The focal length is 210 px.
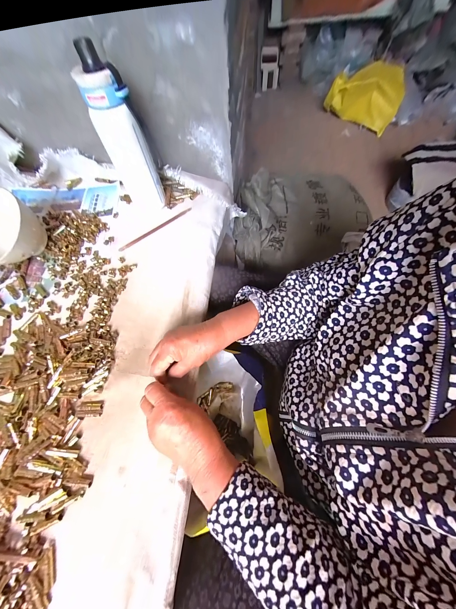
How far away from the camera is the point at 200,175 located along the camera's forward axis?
1.709ft

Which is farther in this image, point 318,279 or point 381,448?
point 318,279

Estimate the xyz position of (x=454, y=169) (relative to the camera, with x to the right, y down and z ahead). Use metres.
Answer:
(1.274, -0.760, 1.188)

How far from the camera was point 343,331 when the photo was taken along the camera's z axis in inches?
10.88

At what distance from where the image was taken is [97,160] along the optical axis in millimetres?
490

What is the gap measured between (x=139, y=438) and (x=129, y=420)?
0.03m

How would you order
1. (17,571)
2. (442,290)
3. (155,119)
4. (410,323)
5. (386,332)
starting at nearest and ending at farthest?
(442,290) < (410,323) < (386,332) < (17,571) < (155,119)

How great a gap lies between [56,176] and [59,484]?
2.187 feet

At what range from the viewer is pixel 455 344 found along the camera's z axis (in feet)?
0.51

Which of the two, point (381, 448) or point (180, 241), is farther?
point (180, 241)

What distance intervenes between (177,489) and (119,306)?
31.4 cm

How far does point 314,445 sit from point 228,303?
265mm

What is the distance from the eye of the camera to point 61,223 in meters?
0.47

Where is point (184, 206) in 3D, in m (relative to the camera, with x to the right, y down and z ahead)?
(-0.101, -0.226, 0.489)

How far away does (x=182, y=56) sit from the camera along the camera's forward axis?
0.32 m

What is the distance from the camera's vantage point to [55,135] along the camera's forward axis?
18.20 inches

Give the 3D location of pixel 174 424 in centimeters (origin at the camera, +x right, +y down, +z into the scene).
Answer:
(-6.5, 14.6, 25.6)

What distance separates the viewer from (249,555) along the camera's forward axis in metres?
0.21

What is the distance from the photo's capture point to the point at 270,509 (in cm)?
23.0

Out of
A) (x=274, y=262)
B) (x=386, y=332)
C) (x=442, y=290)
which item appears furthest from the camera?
(x=274, y=262)

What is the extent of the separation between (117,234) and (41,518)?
48.9 centimetres

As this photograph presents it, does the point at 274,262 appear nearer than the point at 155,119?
No

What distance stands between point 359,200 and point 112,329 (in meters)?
0.93
